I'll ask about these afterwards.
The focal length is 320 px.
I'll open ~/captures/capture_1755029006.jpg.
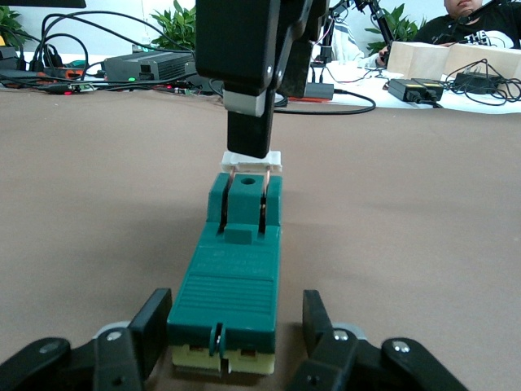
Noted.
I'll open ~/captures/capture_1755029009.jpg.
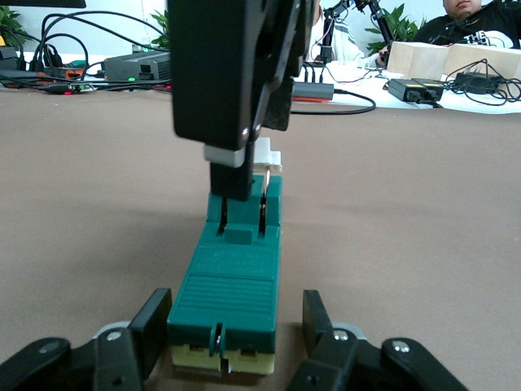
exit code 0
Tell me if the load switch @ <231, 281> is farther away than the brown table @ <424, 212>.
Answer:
No
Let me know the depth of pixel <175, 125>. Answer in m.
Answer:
Roughly 0.127 meters
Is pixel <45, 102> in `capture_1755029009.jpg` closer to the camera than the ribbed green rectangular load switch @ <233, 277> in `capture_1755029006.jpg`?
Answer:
No
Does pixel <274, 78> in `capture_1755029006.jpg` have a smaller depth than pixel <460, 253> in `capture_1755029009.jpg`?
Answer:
Yes
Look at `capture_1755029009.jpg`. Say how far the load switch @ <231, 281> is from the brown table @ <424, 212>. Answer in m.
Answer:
Roughly 0.188 meters
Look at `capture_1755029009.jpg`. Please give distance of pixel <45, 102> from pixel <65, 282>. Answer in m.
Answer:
Roughly 0.496 meters
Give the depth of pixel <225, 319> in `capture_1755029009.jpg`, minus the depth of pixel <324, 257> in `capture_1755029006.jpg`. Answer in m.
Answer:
-0.079 meters
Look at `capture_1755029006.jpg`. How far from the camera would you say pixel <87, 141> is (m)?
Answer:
Roughly 0.378 meters
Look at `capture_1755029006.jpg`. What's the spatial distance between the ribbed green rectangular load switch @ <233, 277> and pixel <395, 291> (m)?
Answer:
Roughly 0.098 meters
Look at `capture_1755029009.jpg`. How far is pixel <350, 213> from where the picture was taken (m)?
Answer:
Roughly 0.252 meters
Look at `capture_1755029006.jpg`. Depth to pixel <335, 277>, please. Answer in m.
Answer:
Roughly 0.188 meters
